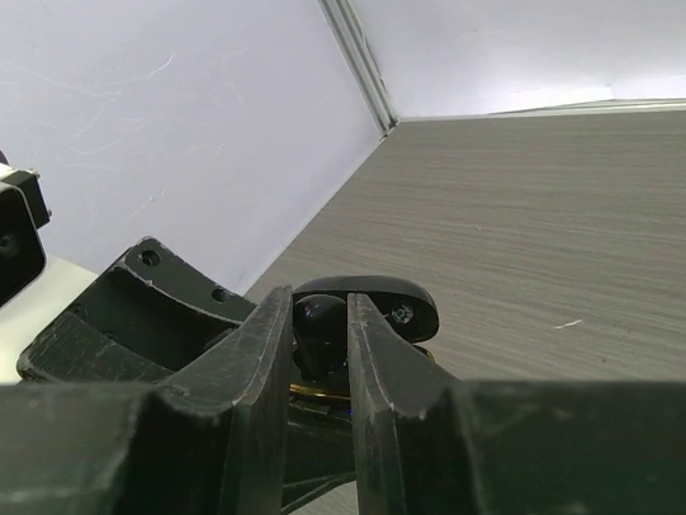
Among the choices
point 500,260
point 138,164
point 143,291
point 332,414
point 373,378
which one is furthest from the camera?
point 138,164

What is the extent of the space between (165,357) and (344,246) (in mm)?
493

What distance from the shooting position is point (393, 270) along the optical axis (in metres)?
0.600

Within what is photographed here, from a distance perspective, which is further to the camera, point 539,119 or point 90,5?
point 539,119

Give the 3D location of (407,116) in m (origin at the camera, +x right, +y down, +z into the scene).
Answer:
(0.119, -0.262, 0.919)

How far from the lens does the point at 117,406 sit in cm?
3.4

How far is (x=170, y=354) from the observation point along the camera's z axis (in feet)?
0.638

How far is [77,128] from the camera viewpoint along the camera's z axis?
0.584 m

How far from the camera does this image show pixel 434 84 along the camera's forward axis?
82.6 centimetres

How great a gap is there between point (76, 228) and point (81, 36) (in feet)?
0.755

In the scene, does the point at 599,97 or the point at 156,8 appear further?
the point at 599,97

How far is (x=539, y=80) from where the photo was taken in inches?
27.78

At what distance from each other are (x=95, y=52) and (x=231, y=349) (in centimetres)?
61.8

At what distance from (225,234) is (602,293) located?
51.3cm

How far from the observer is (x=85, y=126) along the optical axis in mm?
590

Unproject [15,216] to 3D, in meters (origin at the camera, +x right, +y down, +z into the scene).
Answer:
(-0.118, -0.015, 0.174)

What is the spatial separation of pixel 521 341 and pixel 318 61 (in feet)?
1.875

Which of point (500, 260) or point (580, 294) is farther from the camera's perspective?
point (500, 260)

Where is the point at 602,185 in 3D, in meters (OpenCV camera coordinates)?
(0.283, -0.078, 0.544)

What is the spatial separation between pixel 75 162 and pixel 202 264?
22.3 centimetres

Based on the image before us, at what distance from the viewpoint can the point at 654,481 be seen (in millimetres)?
31

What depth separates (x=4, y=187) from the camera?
16.8 cm

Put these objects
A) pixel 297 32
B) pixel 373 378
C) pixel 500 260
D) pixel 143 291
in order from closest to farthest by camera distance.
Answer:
1. pixel 373 378
2. pixel 143 291
3. pixel 500 260
4. pixel 297 32
